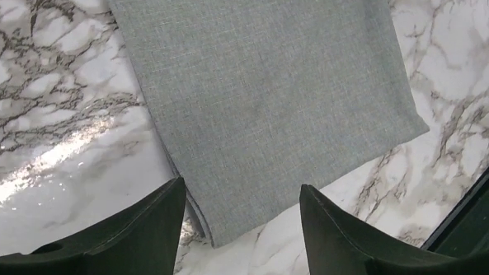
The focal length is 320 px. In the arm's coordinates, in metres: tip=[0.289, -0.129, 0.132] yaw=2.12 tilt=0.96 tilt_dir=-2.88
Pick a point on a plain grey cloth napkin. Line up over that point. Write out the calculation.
Plain grey cloth napkin: pixel (263, 50)
Going straight down, the gripper lands at: (192, 179)
Offset right in the picture: about 0.060 m
Offset up in the picture: about 0.109 m
Picture right, in the arm's axes = (cos(yaw), sin(yaw)) = (cos(2.12), sin(2.12)) = (-0.522, 0.853)
Picture up, in the arm's axes = (-sin(yaw), cos(yaw)) = (-0.853, -0.522)
Move = offset right * picture right + offset up * picture up = 0.060 * (-0.522, 0.853) + 0.109 * (-0.853, -0.522) = (-0.124, -0.006) m
Target = tip + move = (0.289, -0.129) + (-0.124, -0.006) = (0.165, -0.135) m
Distance to move = sqrt((-0.124)^2 + (-0.006)^2) = 0.124 m
Lined up before the move (within 0.02 m)? 0.124 >= 0.02, so no
